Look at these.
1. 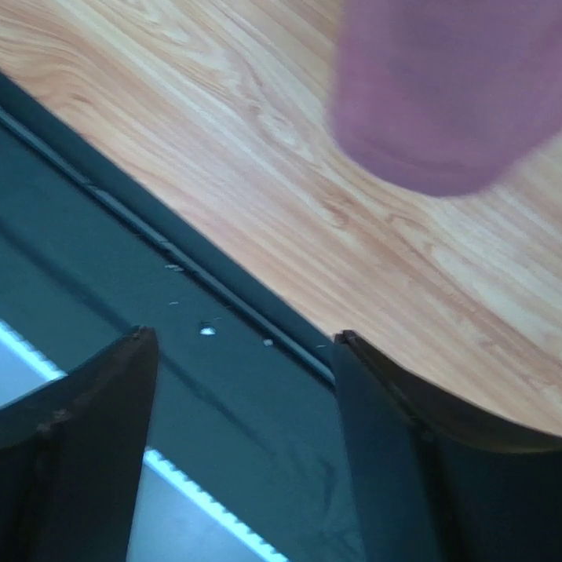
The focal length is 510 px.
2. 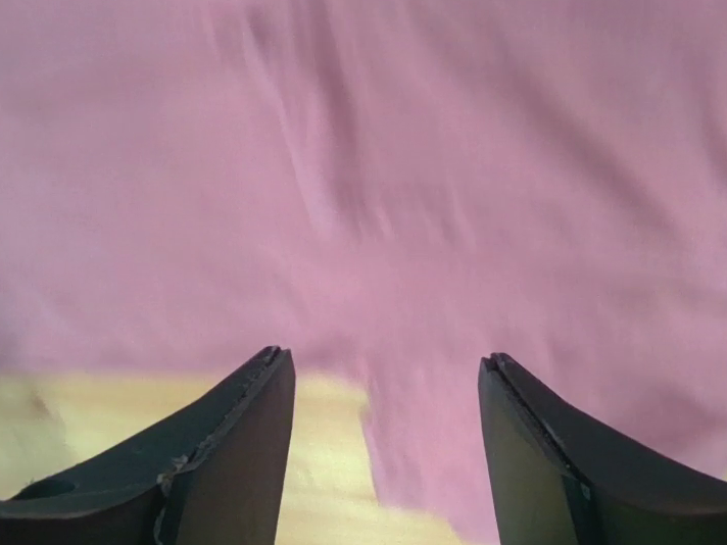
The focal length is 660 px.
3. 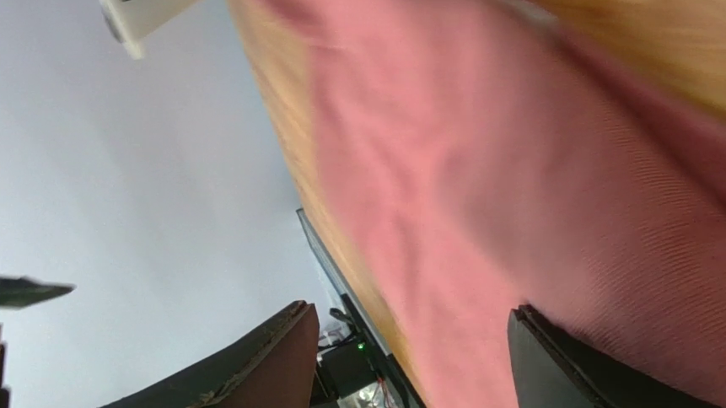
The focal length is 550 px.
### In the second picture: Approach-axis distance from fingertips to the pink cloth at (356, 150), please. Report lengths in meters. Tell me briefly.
Approx. 0.149 m.

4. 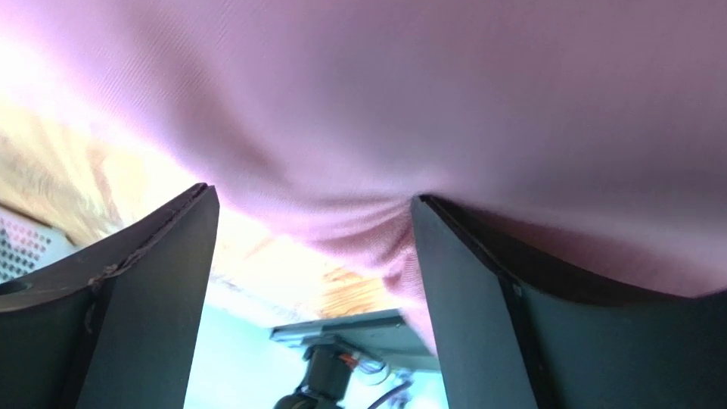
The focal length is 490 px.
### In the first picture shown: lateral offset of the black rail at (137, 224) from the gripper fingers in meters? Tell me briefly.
Something like 0.066 m to the left.

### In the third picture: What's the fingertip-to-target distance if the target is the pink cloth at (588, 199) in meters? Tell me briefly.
0.060 m away.

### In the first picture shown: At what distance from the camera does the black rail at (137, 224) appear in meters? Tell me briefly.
Roughly 0.314 m.

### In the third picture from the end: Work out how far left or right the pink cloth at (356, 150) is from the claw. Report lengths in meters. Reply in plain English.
Roughly 0.013 m to the left for the pink cloth at (356, 150).

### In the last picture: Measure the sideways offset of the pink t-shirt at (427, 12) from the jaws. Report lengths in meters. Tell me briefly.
About 0.025 m to the right, I think.

